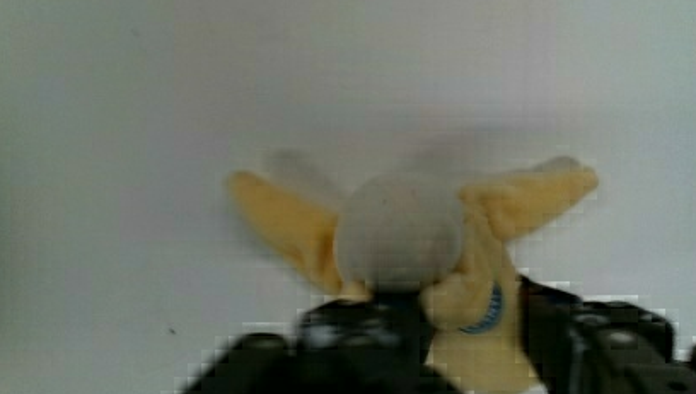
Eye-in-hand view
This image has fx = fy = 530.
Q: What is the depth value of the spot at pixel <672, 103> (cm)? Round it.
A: 18cm.
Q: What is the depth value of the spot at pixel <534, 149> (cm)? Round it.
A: 18cm.
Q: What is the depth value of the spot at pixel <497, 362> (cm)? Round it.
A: 16cm.
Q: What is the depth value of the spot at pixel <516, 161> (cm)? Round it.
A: 18cm.
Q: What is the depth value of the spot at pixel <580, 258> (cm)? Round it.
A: 18cm.
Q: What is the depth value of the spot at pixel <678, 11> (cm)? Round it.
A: 18cm.
